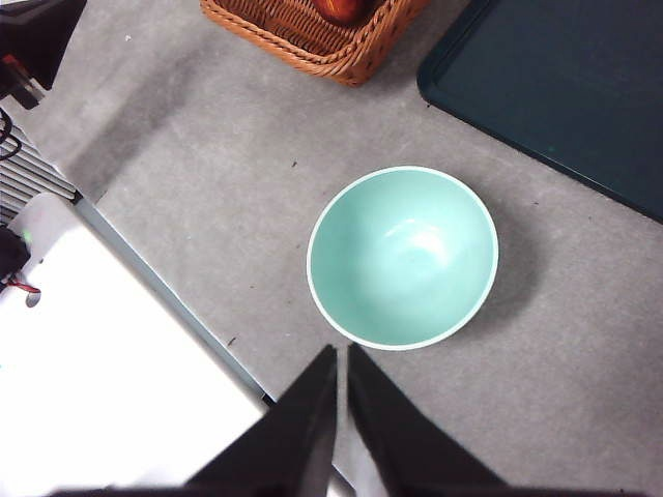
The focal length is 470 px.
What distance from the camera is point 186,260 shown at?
409 mm

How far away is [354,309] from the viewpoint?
0.321 m

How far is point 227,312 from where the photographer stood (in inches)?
14.92

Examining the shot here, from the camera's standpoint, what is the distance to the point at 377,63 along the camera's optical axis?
39.4 cm

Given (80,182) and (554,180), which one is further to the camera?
(80,182)

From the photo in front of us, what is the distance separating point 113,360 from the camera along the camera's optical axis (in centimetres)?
40.0

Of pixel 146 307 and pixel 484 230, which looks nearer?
pixel 484 230

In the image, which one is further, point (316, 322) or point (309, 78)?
point (309, 78)

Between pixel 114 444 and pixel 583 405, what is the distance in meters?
0.344

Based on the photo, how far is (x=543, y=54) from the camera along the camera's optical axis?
355 mm

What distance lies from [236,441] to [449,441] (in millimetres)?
35

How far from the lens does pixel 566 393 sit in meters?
0.283

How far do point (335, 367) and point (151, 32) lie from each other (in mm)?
534

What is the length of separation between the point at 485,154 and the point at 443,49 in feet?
0.336

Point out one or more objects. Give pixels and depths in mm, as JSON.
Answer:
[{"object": "empty teal bowl", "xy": [402, 256], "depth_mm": 342}]

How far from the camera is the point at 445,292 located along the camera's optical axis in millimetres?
316

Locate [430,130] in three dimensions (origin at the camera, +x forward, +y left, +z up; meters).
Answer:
(0.371, -0.072, 0.092)

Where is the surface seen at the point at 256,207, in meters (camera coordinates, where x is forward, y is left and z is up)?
(0.402, 0.072, 0.034)
